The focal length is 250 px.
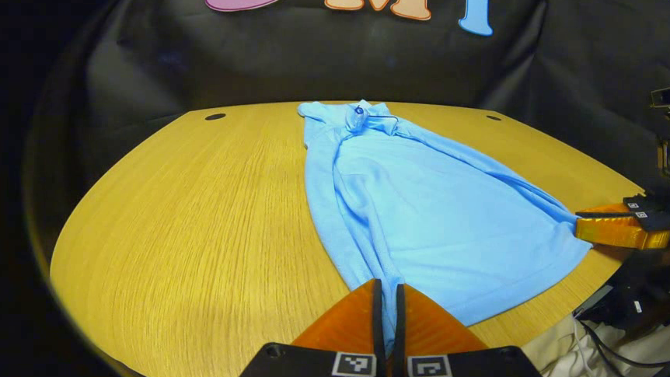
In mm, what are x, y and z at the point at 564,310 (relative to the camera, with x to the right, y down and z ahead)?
(169, 113, 107)

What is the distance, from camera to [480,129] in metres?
0.502

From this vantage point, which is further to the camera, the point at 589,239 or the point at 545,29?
the point at 545,29

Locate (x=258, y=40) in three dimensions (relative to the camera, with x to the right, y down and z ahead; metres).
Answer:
(-0.243, -0.456, 0.556)

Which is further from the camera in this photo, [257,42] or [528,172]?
[257,42]

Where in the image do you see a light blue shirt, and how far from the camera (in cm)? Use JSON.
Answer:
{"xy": [434, 214], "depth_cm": 22.2}

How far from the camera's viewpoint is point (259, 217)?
9.11 inches

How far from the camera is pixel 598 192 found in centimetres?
24.4

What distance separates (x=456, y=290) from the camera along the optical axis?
148mm

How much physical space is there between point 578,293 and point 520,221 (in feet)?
0.365

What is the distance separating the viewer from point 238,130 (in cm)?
46.4

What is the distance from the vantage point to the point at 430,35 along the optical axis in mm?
589

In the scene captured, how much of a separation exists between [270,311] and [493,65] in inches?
38.54

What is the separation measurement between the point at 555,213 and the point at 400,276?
21.0 centimetres

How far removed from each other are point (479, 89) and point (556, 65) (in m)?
0.338

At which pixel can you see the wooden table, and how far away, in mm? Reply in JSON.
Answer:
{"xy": [193, 214], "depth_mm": 231}

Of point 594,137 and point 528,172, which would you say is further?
point 594,137

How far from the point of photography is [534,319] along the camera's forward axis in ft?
0.367

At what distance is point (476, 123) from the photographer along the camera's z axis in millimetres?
541
